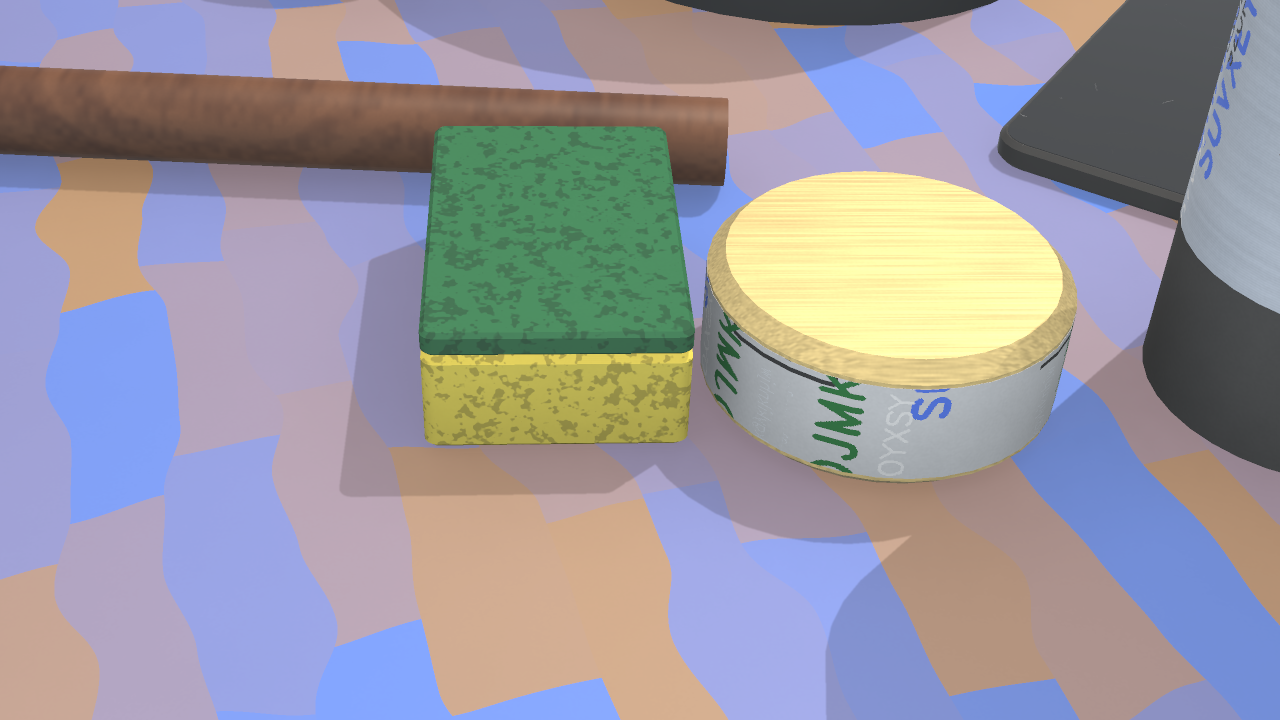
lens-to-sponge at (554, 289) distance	35.8 centimetres
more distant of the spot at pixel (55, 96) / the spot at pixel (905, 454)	the spot at pixel (55, 96)
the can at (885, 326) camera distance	34.7 centimetres
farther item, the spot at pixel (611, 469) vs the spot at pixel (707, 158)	the spot at pixel (707, 158)
